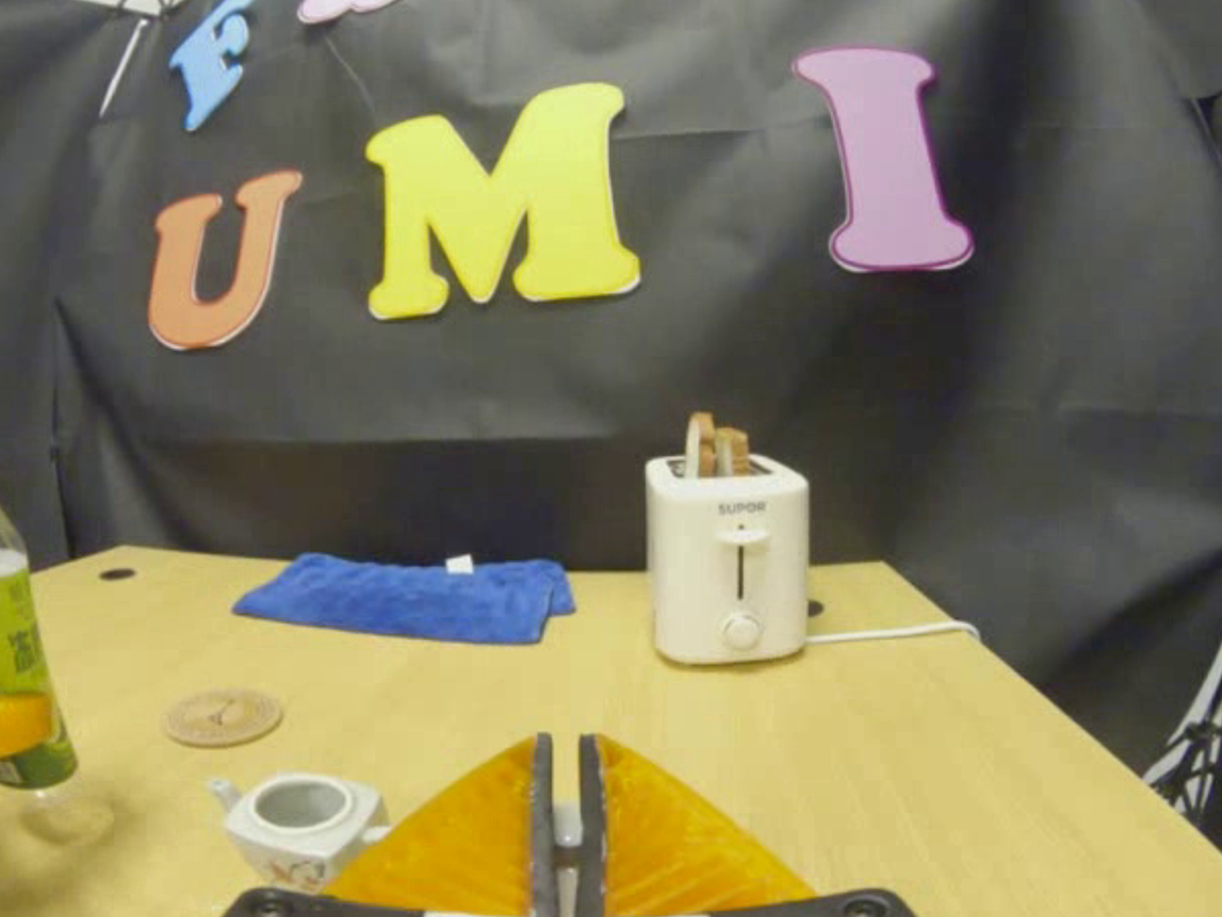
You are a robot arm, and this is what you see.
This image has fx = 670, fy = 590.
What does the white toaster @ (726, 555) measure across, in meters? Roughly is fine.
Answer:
0.13 m
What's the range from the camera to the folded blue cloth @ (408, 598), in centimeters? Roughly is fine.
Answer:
69 cm
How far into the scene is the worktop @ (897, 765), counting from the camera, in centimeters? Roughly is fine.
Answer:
34 cm
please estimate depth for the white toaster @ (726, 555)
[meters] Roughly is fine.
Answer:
0.50 m
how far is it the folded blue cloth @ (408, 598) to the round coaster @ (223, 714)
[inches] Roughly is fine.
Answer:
11 in
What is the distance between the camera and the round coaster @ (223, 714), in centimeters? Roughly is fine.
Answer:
42 cm
